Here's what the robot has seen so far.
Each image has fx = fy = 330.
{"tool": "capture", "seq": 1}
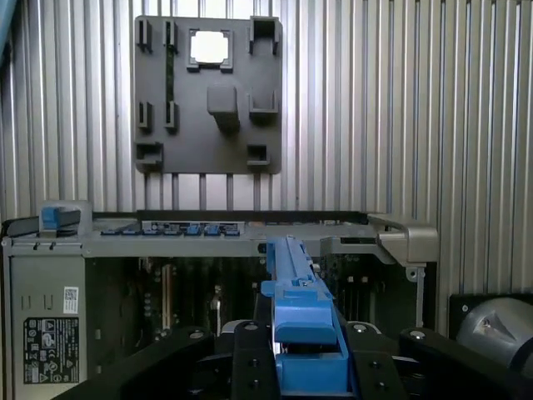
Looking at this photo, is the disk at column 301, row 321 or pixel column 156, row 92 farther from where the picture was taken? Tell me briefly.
Pixel column 156, row 92, I'd say.
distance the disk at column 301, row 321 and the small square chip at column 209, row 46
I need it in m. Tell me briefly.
Around 0.44 meters, point to point.
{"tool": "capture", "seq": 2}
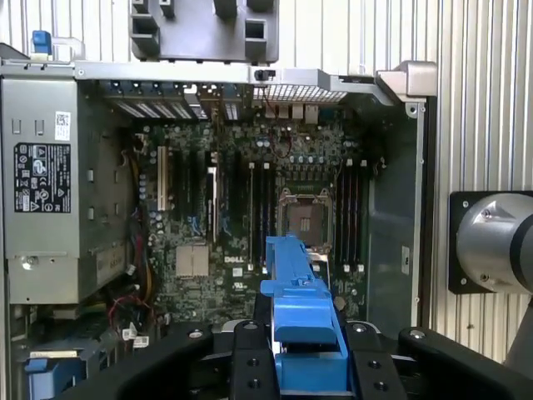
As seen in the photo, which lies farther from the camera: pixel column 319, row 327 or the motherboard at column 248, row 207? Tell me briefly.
Looks like the motherboard at column 248, row 207.
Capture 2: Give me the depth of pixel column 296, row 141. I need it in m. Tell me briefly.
The depth is 0.47 meters.
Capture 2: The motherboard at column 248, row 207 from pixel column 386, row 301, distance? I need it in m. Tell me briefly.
Close to 0.22 meters.
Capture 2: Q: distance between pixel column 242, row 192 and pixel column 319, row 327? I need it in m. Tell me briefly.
About 0.37 meters.
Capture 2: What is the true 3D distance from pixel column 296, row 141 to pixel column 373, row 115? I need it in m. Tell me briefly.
Around 0.11 meters, point to point.
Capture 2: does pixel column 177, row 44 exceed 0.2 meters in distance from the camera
Yes
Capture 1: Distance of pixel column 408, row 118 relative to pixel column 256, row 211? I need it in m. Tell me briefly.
0.27 meters or so.
